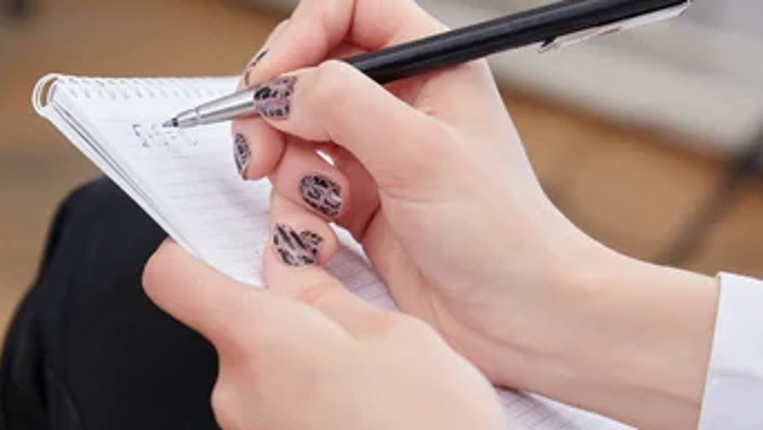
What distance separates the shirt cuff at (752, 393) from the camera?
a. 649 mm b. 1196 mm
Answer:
a. 649 mm
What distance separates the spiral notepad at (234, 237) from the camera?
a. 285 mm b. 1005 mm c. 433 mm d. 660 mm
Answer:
d. 660 mm
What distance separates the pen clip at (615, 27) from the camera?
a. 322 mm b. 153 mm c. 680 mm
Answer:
c. 680 mm
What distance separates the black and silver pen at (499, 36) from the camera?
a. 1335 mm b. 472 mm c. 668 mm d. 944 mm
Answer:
c. 668 mm
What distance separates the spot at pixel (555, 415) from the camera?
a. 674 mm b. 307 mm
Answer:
a. 674 mm
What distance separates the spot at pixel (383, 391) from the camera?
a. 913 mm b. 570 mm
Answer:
b. 570 mm
